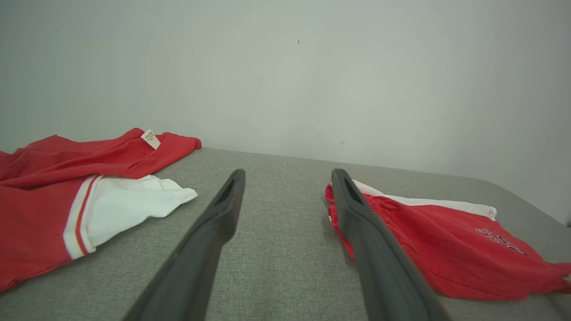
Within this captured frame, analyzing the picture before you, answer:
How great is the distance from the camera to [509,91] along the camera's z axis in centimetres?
63.3

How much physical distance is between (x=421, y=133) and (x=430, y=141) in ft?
0.138

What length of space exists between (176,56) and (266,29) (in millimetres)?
229

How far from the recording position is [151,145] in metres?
0.371

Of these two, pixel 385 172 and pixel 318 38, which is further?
pixel 318 38

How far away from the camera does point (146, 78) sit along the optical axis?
21.27 inches

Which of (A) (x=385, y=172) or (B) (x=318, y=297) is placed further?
(A) (x=385, y=172)

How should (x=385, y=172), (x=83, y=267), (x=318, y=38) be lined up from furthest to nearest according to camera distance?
(x=318, y=38), (x=385, y=172), (x=83, y=267)

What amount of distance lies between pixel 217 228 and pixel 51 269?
0.201 metres

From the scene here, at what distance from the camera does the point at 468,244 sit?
23.4cm

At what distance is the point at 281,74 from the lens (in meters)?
0.560

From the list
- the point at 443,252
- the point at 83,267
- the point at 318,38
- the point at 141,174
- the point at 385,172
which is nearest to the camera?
the point at 83,267

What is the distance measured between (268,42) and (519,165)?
0.967m

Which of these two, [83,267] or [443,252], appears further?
[443,252]

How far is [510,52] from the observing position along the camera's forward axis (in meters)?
0.590

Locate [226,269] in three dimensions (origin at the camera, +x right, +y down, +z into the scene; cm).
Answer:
(-5.3, 10.8, 20.3)

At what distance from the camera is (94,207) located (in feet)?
0.721

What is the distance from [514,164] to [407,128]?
0.476m

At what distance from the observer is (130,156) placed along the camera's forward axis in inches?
13.48

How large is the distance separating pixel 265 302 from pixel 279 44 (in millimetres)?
530

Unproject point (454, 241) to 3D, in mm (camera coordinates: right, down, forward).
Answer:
(178, 91, 220)

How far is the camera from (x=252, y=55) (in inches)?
21.22

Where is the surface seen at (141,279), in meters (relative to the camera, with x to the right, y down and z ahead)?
(-0.122, 0.107, 0.183)
